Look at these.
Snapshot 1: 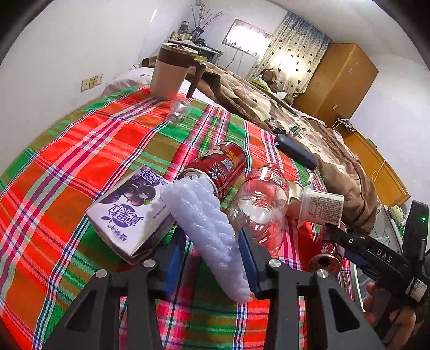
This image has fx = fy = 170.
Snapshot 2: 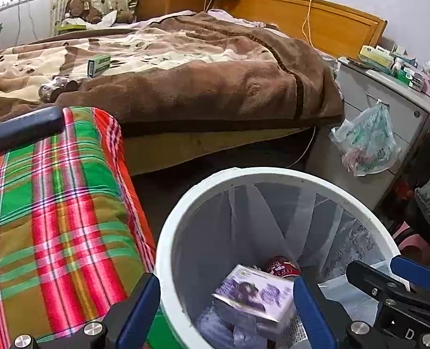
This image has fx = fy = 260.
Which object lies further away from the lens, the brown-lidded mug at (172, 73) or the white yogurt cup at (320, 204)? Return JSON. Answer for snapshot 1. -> {"value": "brown-lidded mug"}
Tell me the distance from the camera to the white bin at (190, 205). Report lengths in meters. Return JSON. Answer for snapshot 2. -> {"value_m": 0.239}
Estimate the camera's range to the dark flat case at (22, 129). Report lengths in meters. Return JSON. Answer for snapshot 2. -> {"value_m": 0.296}
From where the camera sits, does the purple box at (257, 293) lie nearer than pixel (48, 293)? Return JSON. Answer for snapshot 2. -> {"value": false}
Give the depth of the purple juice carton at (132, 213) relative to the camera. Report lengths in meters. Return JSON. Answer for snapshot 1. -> {"value_m": 0.108}
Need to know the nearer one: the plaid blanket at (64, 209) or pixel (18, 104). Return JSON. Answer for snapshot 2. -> {"value": "plaid blanket at (64, 209)"}
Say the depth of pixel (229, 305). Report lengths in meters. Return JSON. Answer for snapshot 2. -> {"value_m": 0.209}
